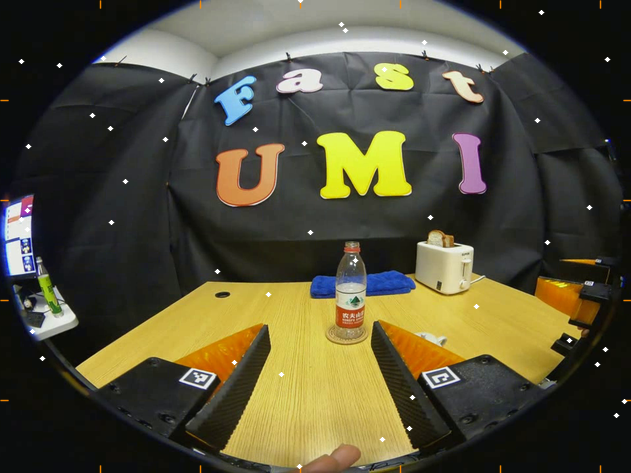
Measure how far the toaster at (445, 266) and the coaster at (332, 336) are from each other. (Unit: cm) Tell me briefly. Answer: 38.8 cm or so.
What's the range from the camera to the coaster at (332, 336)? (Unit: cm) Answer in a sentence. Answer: That's 37.2 cm.
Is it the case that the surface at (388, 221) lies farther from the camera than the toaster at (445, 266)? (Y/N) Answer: Y
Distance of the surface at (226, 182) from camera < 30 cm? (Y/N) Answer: N
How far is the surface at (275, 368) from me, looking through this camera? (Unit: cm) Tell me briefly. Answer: Roughly 27.3 cm.
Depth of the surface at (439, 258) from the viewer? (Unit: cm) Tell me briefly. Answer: Somewhere near 54.1 cm.
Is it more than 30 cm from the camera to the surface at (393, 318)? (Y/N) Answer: Y
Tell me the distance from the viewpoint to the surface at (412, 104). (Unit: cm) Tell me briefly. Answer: About 66.2 cm.
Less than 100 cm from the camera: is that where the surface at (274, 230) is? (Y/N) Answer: Y
